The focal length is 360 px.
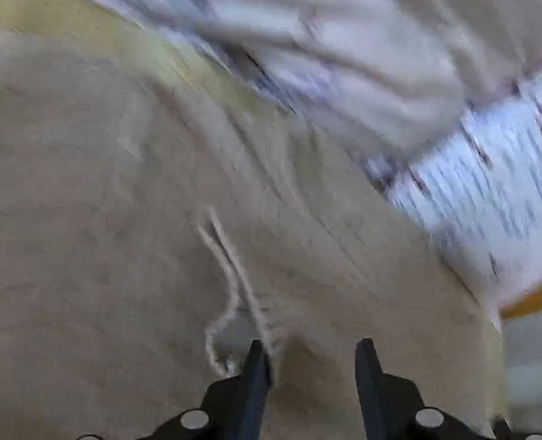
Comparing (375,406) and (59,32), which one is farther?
(59,32)

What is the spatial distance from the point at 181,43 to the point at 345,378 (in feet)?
0.671

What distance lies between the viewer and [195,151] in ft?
0.508

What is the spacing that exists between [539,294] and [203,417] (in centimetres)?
193.4

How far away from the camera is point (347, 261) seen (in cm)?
22.2

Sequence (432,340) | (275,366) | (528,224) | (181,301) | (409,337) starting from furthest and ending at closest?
(528,224) > (432,340) > (409,337) > (275,366) > (181,301)

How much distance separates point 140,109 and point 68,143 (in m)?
0.039

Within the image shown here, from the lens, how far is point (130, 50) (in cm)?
15.7

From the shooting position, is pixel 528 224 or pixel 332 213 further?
pixel 528 224

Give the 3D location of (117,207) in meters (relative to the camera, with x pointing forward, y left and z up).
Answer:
(0.118, 0.053, 0.006)

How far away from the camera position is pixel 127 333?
105 mm

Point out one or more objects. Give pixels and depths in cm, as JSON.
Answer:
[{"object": "drawstring", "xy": [235, 285], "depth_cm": 14.7}]

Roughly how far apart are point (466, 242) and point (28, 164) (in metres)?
0.364

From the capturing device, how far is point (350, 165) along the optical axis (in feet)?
0.848

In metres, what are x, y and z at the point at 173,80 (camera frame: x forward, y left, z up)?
(0.170, 0.050, 0.071)

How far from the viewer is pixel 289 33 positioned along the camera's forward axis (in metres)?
0.177

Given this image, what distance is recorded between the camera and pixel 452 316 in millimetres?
340

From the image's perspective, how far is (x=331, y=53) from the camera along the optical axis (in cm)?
19.0
